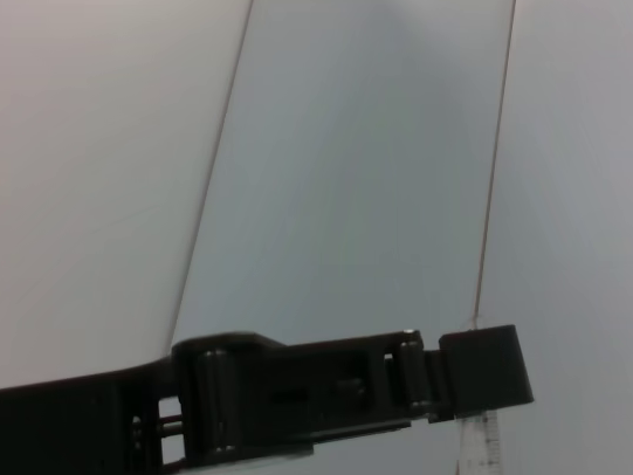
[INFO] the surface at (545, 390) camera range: 0.52m
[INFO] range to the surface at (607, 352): 0.50m
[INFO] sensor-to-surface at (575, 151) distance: 0.57m
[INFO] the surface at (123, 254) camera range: 0.83m
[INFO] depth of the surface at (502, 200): 0.60m
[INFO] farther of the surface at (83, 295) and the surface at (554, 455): the surface at (83, 295)
